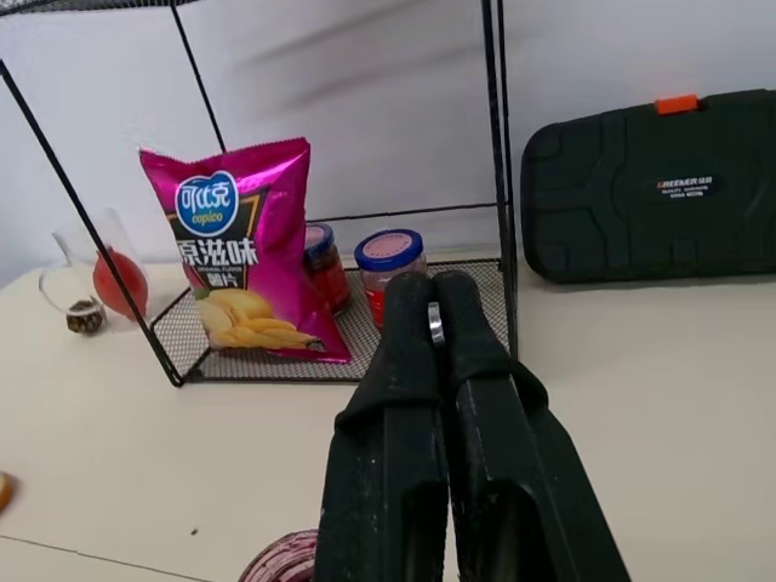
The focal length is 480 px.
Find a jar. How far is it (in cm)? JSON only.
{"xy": [324, 269], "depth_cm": 46.0}
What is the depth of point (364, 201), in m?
0.568
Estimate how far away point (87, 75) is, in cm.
58.6
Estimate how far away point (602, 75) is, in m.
0.436
